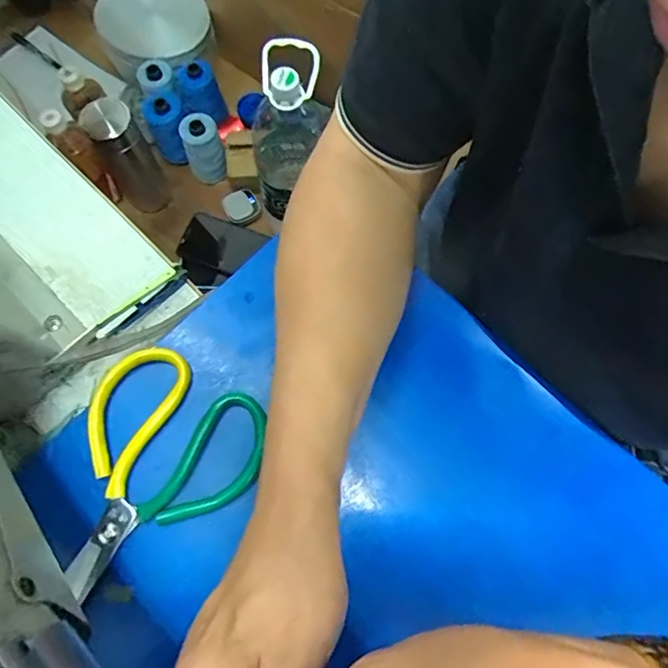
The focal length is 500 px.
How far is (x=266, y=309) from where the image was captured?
38.5 cm

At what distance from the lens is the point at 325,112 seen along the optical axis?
2.446ft

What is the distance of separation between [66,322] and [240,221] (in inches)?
20.10

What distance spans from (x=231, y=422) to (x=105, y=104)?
57.4 centimetres

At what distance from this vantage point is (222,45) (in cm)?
84.4

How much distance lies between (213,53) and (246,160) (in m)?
0.181

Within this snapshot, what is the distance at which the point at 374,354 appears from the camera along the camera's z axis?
12.07 inches

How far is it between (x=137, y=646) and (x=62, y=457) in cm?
13.4

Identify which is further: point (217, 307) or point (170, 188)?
point (170, 188)

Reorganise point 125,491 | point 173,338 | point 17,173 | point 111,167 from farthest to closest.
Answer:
point 111,167 → point 17,173 → point 173,338 → point 125,491

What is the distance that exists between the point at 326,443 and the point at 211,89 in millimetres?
764

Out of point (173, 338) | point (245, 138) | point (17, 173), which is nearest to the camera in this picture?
point (173, 338)

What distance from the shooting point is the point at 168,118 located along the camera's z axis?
806 millimetres

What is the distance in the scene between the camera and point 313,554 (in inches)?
8.86

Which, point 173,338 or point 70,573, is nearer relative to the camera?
point 70,573

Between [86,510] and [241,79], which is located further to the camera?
[241,79]

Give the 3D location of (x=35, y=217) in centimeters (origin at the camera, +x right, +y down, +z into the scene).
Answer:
(-43.9, -17.1, 73.6)

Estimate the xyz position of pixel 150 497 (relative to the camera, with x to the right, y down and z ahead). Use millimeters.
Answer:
(-124, 110, 337)

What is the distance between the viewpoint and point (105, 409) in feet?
1.147

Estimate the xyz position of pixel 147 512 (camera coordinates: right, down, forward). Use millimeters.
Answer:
(-124, 119, 333)

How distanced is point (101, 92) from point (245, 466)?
0.747 meters

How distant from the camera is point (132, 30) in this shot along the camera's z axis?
810 millimetres

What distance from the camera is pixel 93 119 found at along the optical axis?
0.705 metres
